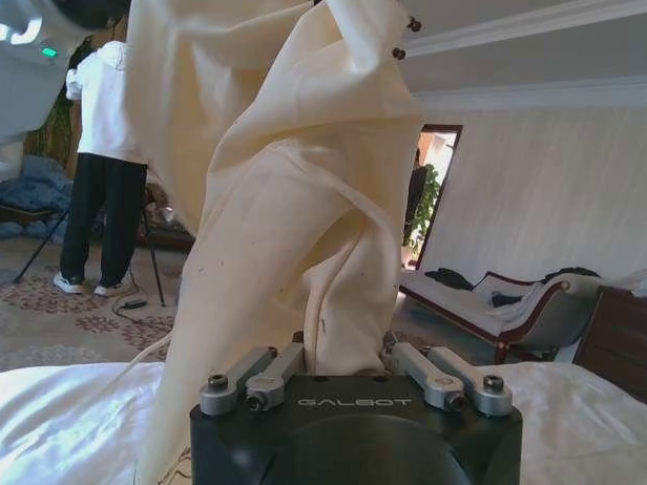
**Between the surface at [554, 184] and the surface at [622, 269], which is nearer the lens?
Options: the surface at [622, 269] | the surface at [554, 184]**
the surface at [622, 269]

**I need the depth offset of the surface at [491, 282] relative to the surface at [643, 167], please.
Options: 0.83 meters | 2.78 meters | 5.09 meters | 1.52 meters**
0.83 meters

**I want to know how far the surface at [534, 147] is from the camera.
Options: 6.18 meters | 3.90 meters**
3.90 meters

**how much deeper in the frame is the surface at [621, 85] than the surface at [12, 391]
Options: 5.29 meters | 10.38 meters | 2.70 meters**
2.70 meters

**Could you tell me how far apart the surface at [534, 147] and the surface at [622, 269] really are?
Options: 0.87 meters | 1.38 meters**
1.38 meters

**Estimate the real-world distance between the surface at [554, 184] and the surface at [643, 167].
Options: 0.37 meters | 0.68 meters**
0.68 meters

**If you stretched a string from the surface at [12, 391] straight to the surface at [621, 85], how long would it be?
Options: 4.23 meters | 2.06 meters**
4.23 meters

